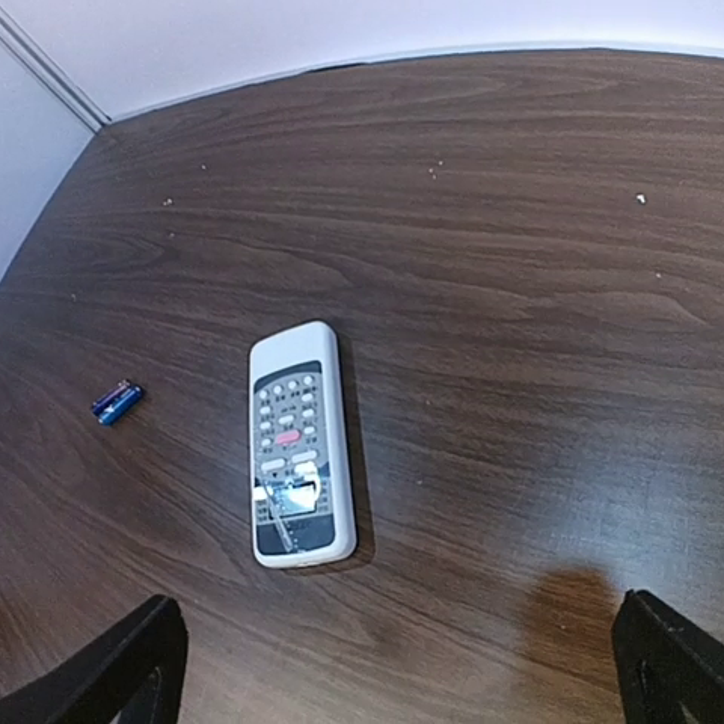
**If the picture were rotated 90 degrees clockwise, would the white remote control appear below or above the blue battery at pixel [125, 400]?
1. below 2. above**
1

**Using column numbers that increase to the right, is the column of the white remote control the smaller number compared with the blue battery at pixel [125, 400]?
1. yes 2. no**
2

